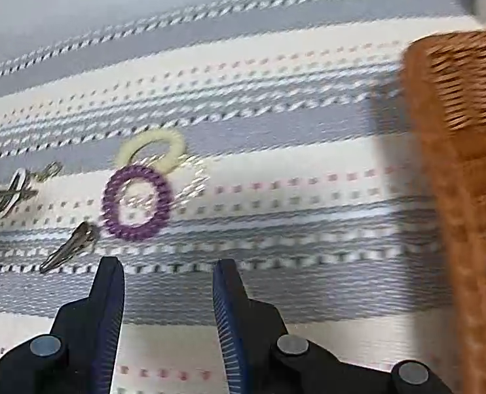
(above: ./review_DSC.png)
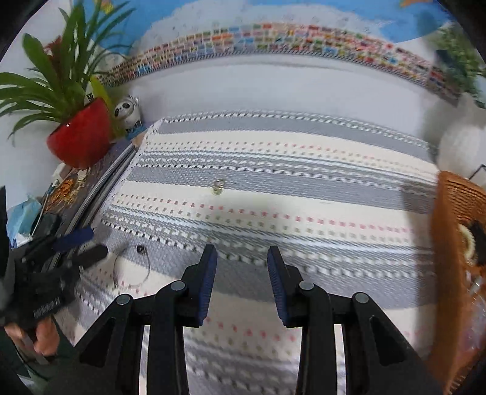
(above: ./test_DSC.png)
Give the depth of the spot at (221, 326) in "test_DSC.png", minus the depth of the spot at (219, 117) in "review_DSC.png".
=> -17.2 cm.
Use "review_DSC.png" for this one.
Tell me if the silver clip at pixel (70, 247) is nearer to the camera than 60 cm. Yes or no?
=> Yes.
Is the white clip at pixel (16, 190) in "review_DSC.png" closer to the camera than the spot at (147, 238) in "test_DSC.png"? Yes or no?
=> No.
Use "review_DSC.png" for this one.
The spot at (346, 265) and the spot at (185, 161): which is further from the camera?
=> The spot at (185, 161).
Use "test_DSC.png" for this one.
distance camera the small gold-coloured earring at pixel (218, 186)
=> 24.3 cm.
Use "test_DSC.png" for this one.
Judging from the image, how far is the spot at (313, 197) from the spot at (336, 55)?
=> 24.2 cm.
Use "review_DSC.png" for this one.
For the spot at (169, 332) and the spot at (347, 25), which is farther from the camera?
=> The spot at (347, 25).
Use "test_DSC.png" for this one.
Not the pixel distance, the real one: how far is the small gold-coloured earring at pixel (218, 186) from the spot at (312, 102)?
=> 23.1 cm.
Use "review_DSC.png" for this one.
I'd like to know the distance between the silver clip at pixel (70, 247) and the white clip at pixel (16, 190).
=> 9.5 cm.
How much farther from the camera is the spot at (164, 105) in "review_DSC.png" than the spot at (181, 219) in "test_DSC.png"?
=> 11.3 cm.
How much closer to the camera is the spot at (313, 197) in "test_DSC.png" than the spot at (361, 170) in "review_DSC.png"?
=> 4.8 cm.
